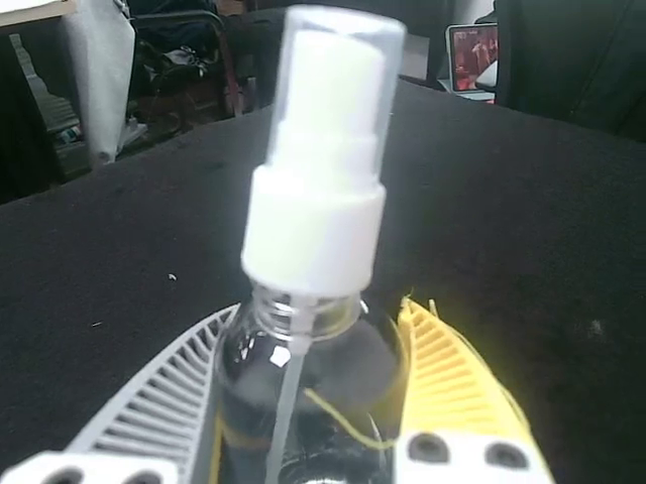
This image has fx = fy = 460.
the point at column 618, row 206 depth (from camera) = 29.0 cm
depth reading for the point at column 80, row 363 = 21.0 cm
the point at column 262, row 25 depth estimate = 174.8 cm
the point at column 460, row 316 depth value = 22.5 cm
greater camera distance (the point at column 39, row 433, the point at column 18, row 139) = The point at column 18, row 139
